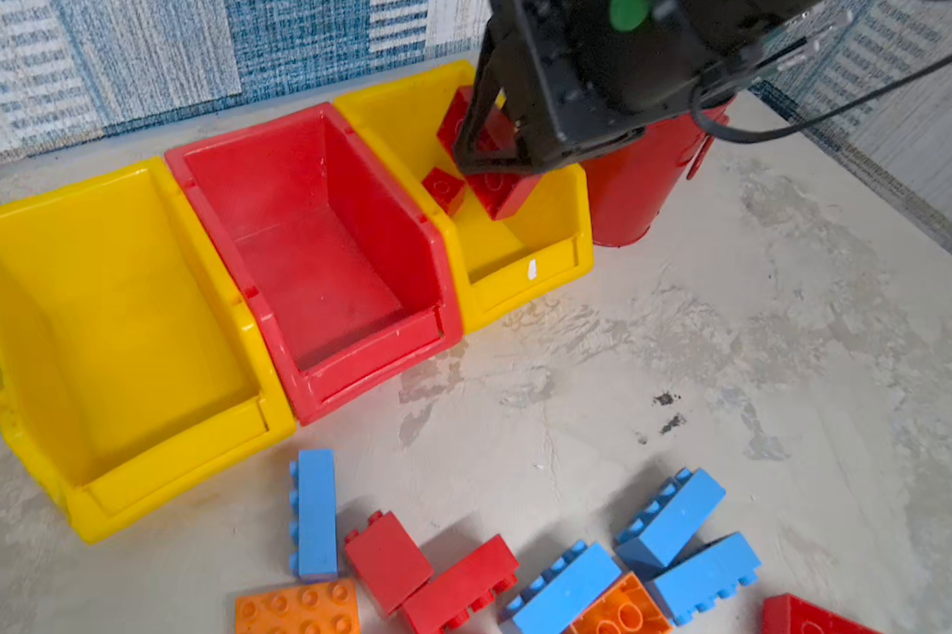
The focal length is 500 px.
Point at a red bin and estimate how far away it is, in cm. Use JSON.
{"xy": [261, 130], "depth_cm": 33.0}
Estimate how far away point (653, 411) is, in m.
0.35
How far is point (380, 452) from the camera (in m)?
0.32
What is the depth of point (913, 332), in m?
0.41
